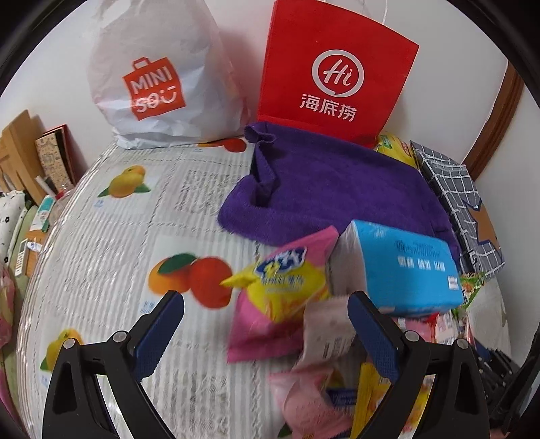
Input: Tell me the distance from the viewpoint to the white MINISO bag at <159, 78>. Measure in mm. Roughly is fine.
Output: Around 197 millimeters.
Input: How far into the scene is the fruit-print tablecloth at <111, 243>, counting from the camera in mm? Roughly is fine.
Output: Around 186 millimeters.
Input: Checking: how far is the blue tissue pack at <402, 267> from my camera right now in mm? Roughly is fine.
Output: Around 153 millimeters.
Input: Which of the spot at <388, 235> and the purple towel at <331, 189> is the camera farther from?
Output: The purple towel at <331, 189>.
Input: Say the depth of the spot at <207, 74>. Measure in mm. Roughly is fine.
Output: Around 209 millimeters.
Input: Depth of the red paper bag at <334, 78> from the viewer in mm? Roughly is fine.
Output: Around 239 millimeters.
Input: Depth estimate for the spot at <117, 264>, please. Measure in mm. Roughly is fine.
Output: Around 174 millimeters.
